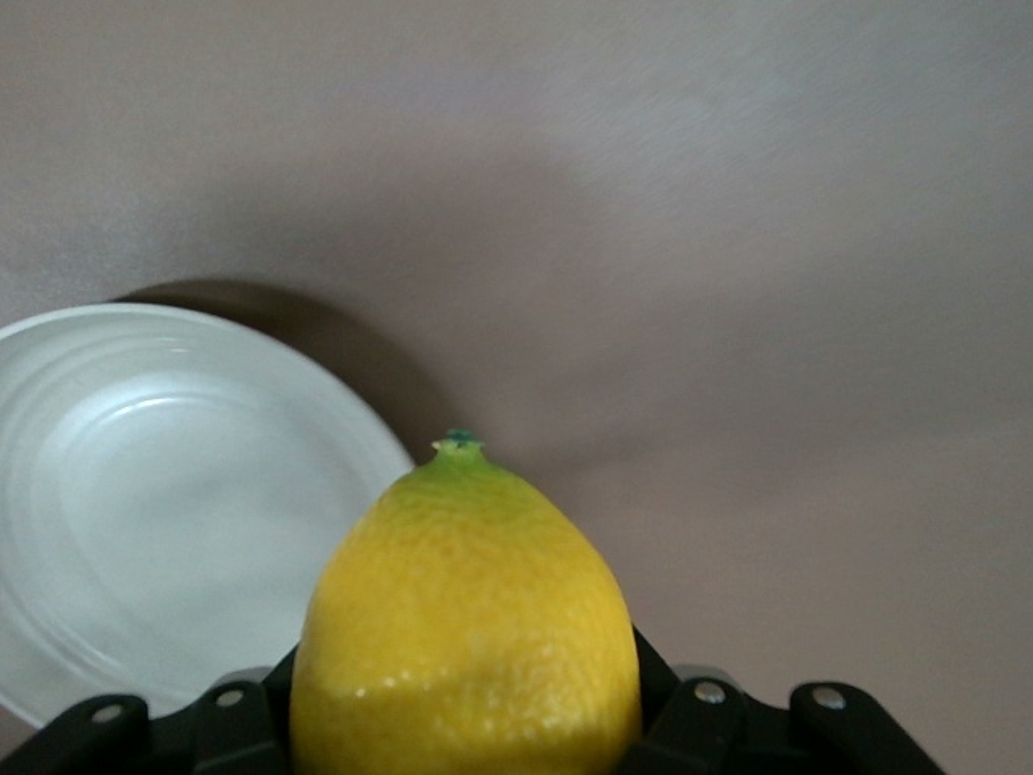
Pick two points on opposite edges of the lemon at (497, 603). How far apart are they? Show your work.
Physical size ~ 5.6 cm
Opposite edges: (310, 603), (623, 603)
Size in pixels = 623 - 310 = 313 px
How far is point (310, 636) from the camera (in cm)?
10.6
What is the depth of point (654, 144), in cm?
19.4
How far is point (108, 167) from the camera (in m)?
0.197
